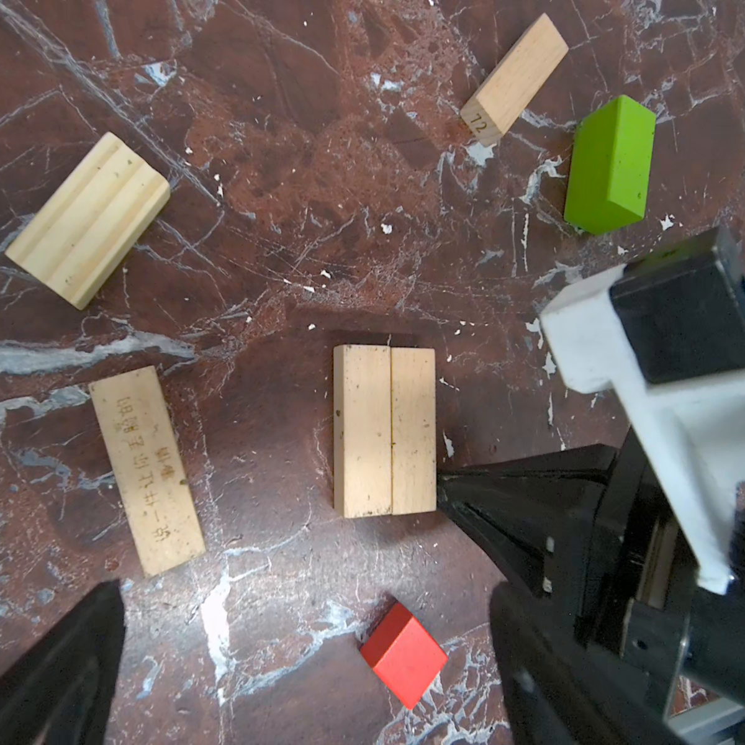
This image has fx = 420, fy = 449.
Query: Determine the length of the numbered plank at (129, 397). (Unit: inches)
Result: Roughly 3.0 inches.
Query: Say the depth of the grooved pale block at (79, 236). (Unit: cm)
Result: Looks like 16.2 centimetres.
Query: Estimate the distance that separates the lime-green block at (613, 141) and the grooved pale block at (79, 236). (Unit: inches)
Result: Approximately 11.1 inches.
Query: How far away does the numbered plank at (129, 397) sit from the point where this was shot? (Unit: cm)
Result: 16.6 centimetres or so.
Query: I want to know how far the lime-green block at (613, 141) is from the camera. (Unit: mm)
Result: It's 237 millimetres away.
